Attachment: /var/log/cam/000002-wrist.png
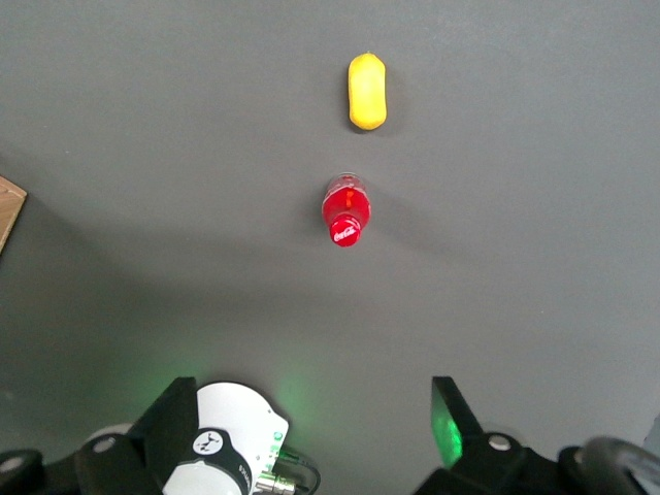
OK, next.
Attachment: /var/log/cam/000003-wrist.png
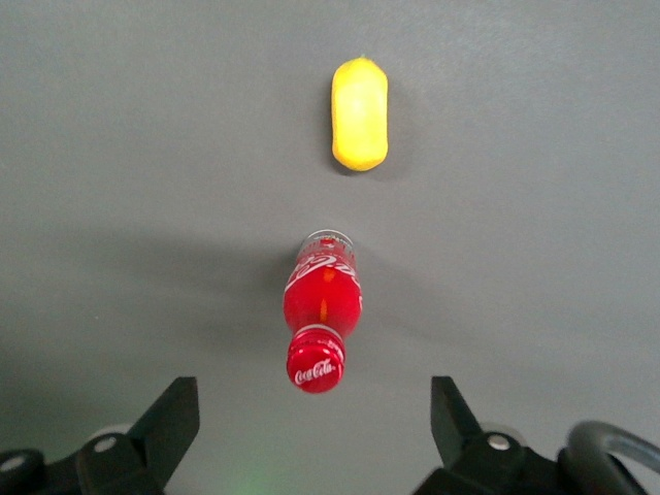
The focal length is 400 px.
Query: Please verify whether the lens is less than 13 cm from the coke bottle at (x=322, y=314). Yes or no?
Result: no
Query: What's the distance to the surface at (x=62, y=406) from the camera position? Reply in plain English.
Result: Judging by eye, the surface at (x=62, y=406) is 40.6 cm from the camera.
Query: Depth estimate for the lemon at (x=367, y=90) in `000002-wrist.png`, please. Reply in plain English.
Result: From where the picture was taken, the lemon at (x=367, y=90) in `000002-wrist.png` is about 44.3 cm away.
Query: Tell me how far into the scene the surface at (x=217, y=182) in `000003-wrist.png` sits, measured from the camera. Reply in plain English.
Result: From where the picture was taken, the surface at (x=217, y=182) in `000003-wrist.png` is about 34.6 cm away.
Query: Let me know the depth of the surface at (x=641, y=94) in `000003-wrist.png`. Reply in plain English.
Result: The surface at (x=641, y=94) in `000003-wrist.png` is at a depth of 32.9 cm.
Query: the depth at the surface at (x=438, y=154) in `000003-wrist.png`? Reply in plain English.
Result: The depth of the surface at (x=438, y=154) in `000003-wrist.png` is 34.1 cm.
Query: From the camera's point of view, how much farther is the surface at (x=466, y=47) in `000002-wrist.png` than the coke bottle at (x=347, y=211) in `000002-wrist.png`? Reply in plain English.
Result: The front-to-back separation from the coke bottle at (x=347, y=211) in `000002-wrist.png` back to the surface at (x=466, y=47) in `000002-wrist.png` is 9.5 cm.
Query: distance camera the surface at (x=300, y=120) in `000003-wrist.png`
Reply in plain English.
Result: Seen from the camera, the surface at (x=300, y=120) in `000003-wrist.png` lies at a depth of 33.3 cm.
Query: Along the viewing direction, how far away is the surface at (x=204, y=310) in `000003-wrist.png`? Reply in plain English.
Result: From the lens, the surface at (x=204, y=310) in `000003-wrist.png` is about 37.9 cm away.
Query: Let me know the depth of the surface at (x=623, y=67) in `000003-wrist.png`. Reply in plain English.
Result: The distance between the lens and the surface at (x=623, y=67) in `000003-wrist.png` is 32.4 cm.
